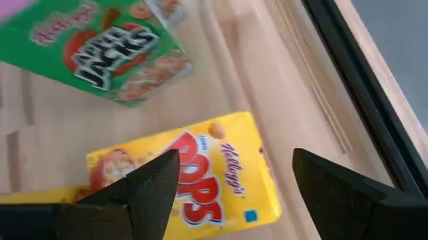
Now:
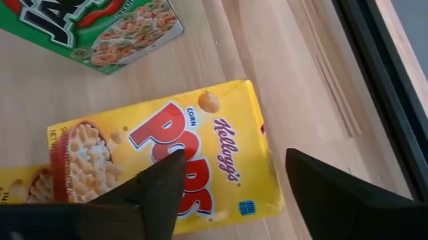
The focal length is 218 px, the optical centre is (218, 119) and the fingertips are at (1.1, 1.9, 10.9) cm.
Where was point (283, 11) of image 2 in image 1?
[278, 49]
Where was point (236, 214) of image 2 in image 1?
[242, 221]
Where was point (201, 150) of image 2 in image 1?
[211, 169]
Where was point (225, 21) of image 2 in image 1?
[228, 57]
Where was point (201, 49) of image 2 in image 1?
[208, 82]
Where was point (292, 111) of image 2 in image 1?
[289, 132]
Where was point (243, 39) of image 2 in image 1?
[244, 70]
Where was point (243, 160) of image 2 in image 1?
[246, 176]
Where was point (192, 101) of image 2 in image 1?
[203, 129]
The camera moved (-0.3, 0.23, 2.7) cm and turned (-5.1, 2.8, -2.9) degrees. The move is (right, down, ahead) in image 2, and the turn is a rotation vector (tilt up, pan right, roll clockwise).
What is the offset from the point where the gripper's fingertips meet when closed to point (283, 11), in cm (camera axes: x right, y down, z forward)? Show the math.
In image 1: (278, 49)
Lens distortion: small
Corrected for the turn = (278, 49) rotated by (5.1, -2.8, 2.9) degrees = (272, 31)
Disparity in y = 31 - 11 = 20 px
Pixels from centre = 31 - 119 = -88 px
Depth = (focal length * move down - pixels from centre * move ahead) / disparity = (218 * 0.23 - (-88) * 2.7) / 20 = (50.14 - (-237.6)) / 20 = 287.74 / 20 = 14.4 cm
Right of the camera = (x - centre x) * depth / focal length = (283 - 218) * 14.4 / 218 = 4.3 cm
Down from the camera = (y - centre y) * depth / focal length = (11 - 119) * 14.4 / 218 = -7.1 cm
From the fingertips = (right, down, depth) - fingertips = (4.3, -7.1, 14.4) - (1.1, 1.9, 10.9) = (3.2, -9.0, 3.5) cm
Would the fingertips close on that exact spot? no
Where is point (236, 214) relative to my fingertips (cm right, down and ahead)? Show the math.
In image 1: (242, 221)
Lens distortion: small
Corrected for the turn = (242, 221) rotated by (5.1, -2.8, 2.9) degrees = (226, 199)
Disparity in y = 199 - 214 = -15 px
Pixels from centre = 199 - 119 = 80 px
Depth = (focal length * move down - pixels from centre * move ahead) / disparity = (218 * 0.23 - 80 * 2.7) / (-15) = (50.14 - 216) / (-15) = -165.86 / (-15) = 11.1 cm
Right of the camera = (x - centre x) * depth / focal length = (236 - 218) * 11.1 / 218 = 0.9 cm
Down from the camera = (y - centre y) * depth / focal length = (214 - 119) * 11.1 / 218 = 4.8 cm
From the fingertips = (right, down, depth) - fingertips = (0.9, 4.8, 11.1) - (1.1, 1.9, 10.9) = (-0.2, 2.9, 0.2) cm
Would the fingertips close on that exact spot? no
